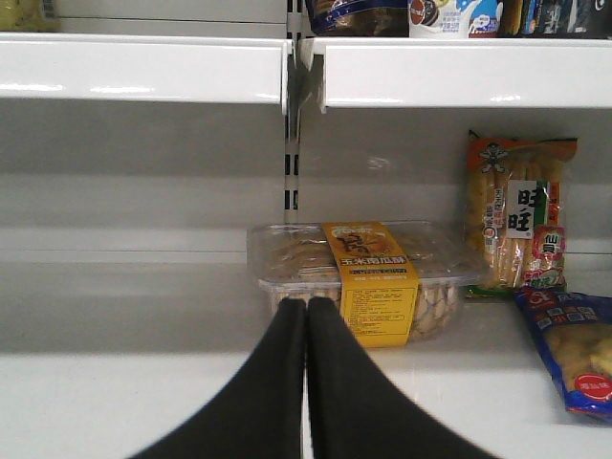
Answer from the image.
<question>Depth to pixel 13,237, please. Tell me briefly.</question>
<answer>The distance between the lens and pixel 13,237 is 0.644 m.</answer>
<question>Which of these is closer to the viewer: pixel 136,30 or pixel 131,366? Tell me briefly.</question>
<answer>Measured from the camera, the closer of pixel 136,30 and pixel 131,366 is pixel 131,366.</answer>
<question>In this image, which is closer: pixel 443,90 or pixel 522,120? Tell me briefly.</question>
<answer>Between pixel 443,90 and pixel 522,120, the lens is nearest to pixel 443,90.</answer>
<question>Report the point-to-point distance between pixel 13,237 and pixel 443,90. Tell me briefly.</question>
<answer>Pixel 13,237 and pixel 443,90 sit about 0.631 m from each other.</answer>
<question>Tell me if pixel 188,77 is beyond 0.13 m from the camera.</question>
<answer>yes</answer>
